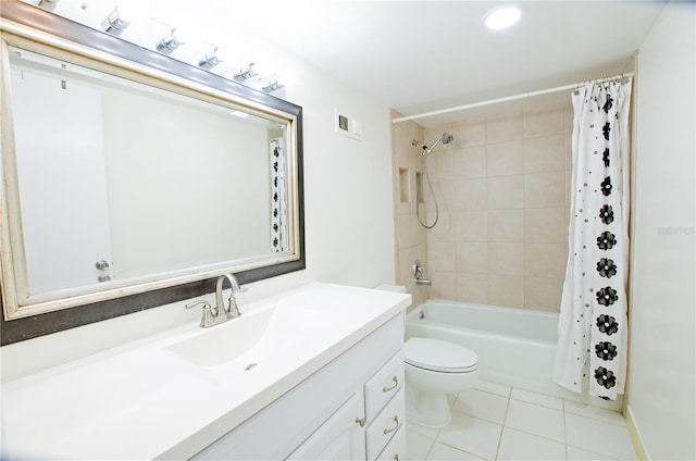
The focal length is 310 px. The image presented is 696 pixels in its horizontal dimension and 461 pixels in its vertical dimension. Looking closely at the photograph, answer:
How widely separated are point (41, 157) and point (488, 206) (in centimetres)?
295

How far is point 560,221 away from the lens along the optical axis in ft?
8.45

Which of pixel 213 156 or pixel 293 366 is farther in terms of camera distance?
pixel 213 156

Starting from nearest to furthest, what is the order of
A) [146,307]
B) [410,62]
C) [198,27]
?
[146,307] < [198,27] < [410,62]

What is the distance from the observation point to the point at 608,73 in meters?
1.97

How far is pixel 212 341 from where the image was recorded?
40.3 inches

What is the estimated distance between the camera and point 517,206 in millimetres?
2732

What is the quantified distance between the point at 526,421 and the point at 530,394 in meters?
0.32

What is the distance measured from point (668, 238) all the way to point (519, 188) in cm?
149

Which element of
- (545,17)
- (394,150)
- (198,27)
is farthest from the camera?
(394,150)

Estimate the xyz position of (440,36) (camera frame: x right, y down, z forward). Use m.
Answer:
(0.45, -0.94, 1.49)

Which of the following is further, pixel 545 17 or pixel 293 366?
pixel 545 17

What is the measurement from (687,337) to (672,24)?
4.06 ft

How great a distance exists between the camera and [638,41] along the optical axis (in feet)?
5.19

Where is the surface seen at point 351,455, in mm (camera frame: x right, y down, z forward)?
(13, 738, 1004)

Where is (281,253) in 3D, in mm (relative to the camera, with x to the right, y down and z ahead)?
(-327, 114, 1494)

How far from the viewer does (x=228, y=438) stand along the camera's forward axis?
0.62 metres

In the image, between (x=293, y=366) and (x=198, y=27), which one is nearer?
(x=293, y=366)

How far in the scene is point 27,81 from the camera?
2.56ft

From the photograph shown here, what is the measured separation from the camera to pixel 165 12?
3.47ft

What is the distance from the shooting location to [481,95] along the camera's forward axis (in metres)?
2.29

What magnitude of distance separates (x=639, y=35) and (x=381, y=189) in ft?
5.21

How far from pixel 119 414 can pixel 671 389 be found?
1880 mm
